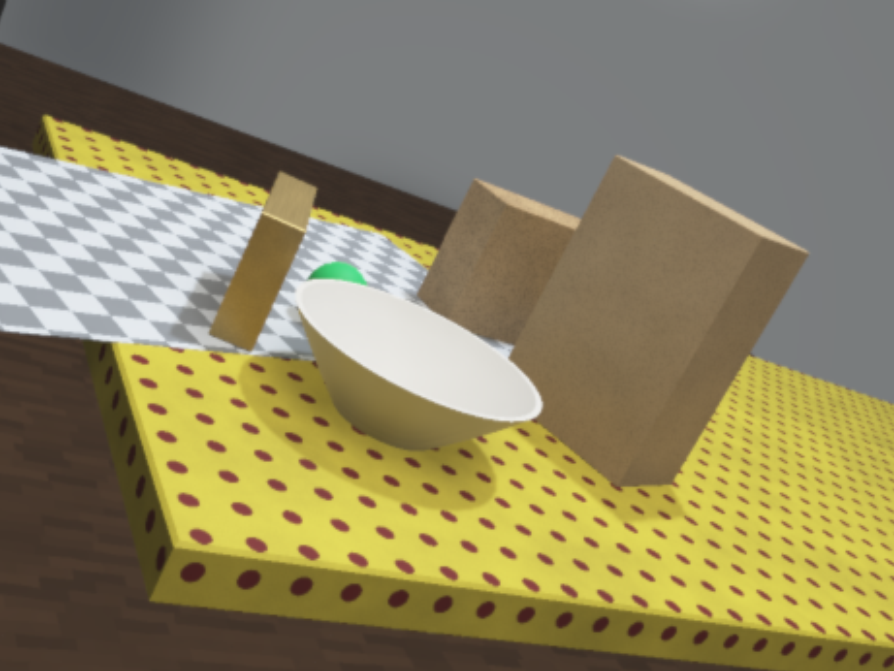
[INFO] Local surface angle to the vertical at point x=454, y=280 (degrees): 0 deg
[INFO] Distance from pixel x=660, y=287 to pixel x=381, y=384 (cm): 22.6 cm
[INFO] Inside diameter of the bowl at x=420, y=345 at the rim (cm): 14.3 cm
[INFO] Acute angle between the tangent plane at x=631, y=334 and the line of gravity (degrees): 0 deg
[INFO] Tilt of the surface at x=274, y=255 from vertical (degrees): 0 deg
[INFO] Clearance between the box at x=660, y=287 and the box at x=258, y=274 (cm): 16.8 cm
